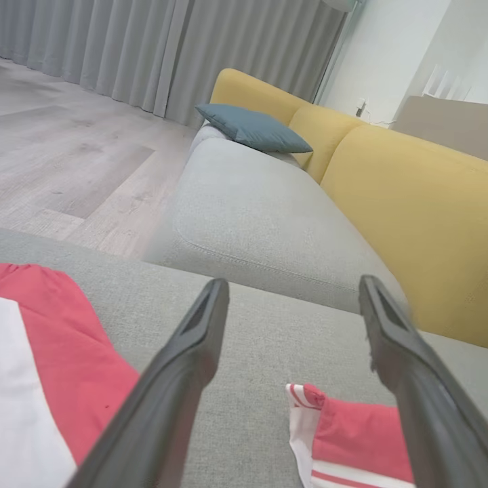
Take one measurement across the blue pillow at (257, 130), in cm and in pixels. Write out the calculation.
Physical size ≈ 66.4 cm
Opposite edges: (195, 107), (312, 151)
Apparent size = √((312 - 195)² + (151 - 107)²) = 125 px
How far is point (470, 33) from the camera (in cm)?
163.9
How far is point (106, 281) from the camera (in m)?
0.347
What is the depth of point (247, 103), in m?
2.651
